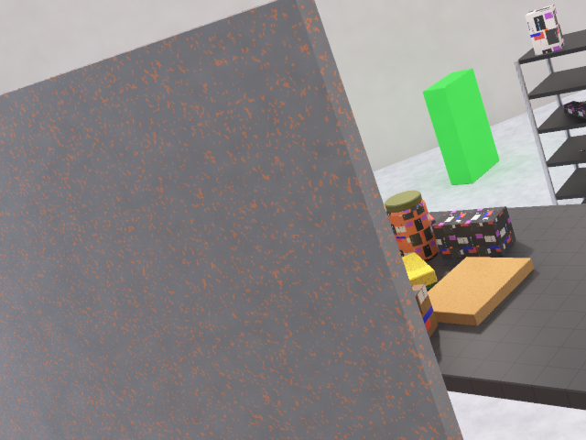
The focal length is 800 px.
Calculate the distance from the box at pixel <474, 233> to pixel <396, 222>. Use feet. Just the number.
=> 0.5
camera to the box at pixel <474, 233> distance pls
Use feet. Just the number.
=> 4.8
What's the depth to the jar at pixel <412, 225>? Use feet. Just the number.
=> 5.0
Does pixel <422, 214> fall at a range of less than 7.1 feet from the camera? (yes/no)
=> Yes.
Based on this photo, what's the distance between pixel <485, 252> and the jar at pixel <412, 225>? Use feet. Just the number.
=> 0.5
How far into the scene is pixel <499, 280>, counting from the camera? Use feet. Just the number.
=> 4.4
